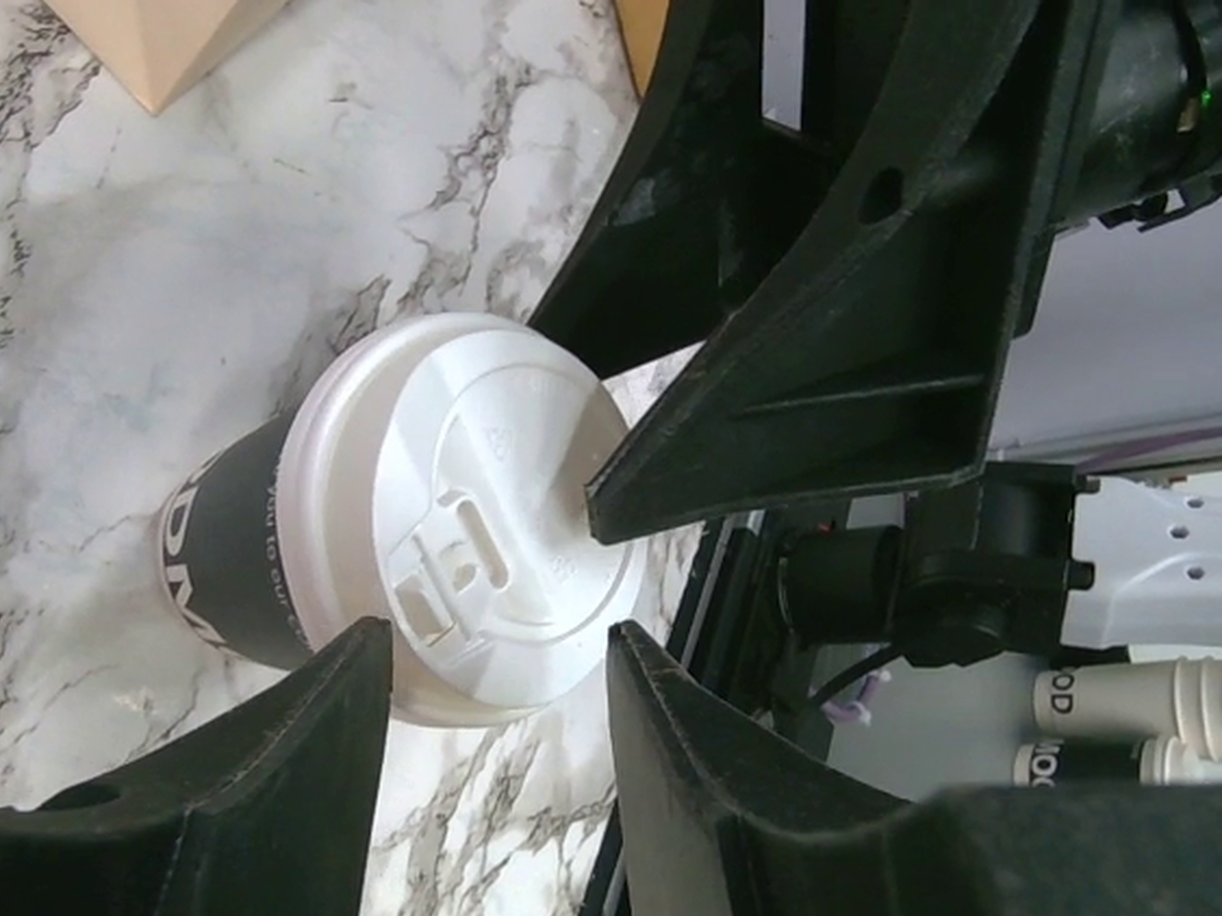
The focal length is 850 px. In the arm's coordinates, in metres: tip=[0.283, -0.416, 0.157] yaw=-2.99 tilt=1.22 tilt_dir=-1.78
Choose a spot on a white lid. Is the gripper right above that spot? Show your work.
White lid: at (506, 595)
Going straight down, the gripper lands at: (434, 643)
Error right in the image ≈ 0.017 m
Error up in the image ≈ 0.010 m
Image right, in the arm's axes = (cos(yaw), sin(yaw)) = (cos(-2.99), sin(-2.99)) = (-0.989, -0.151)
Image up, in the arm's axes = (-sin(yaw), cos(yaw)) = (0.151, -0.989)
Move = error right * image right + error up * image up = 0.017 * (-0.989, -0.151) + 0.010 * (0.151, -0.989) = (-0.015, -0.012) m
New position = tip + move = (0.283, -0.416) + (-0.015, -0.012) = (0.268, -0.428) m
Length of the move = sqrt((-0.015)^2 + (-0.012)^2) = 0.019 m
Lined up (within 0.02 m)? 0.019 < 0.02, so yes
